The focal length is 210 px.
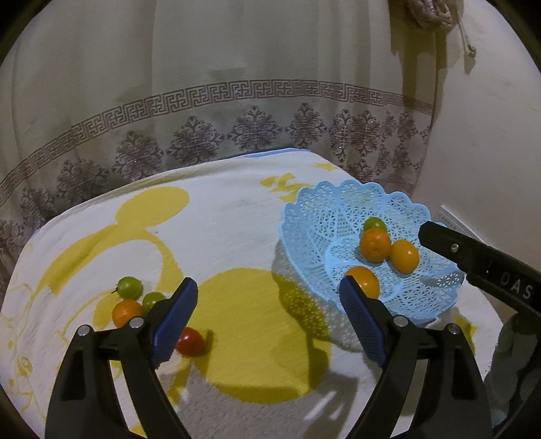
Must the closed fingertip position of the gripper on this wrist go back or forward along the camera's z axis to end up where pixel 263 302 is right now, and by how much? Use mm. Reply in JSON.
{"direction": "forward", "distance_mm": 72}

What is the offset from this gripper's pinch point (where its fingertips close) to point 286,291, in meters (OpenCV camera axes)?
(0.019, 0.037, 0.080)

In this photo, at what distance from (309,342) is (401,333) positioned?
0.127m

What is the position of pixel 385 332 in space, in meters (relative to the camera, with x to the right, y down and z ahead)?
(0.046, 0.043, 0.064)

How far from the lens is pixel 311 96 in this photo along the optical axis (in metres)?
0.496

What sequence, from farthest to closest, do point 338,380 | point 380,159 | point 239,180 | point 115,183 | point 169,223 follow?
point 380,159 > point 115,183 > point 239,180 > point 169,223 > point 338,380

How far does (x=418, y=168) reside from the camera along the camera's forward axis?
0.754 metres

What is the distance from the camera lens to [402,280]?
0.204 metres

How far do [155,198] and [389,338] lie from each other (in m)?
0.403

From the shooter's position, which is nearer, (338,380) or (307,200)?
(338,380)

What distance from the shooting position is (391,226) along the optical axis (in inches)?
10.13

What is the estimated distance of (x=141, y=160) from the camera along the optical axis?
1.411 ft

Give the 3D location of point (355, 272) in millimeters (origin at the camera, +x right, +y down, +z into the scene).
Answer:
(82, 46, 181)

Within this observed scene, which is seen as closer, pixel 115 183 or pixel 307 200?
pixel 307 200

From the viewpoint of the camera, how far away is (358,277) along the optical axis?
6.89 inches

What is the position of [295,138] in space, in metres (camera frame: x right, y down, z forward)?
(0.076, -0.241, 0.558)

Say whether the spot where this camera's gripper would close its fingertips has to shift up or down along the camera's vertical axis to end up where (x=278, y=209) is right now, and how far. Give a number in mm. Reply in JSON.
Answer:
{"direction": "up", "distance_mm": 54}

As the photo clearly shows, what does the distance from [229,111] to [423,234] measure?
477 millimetres

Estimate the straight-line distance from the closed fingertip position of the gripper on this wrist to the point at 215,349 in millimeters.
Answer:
102

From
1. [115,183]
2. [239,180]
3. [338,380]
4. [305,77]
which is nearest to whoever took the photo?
[338,380]

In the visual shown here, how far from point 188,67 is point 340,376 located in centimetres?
56.4

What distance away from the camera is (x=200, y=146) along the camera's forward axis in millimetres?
469

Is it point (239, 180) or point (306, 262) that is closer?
point (306, 262)

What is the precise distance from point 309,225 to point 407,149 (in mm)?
841

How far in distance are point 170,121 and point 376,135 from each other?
56.2 centimetres

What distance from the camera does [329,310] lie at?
0.621 ft

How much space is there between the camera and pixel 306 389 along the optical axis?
133 mm
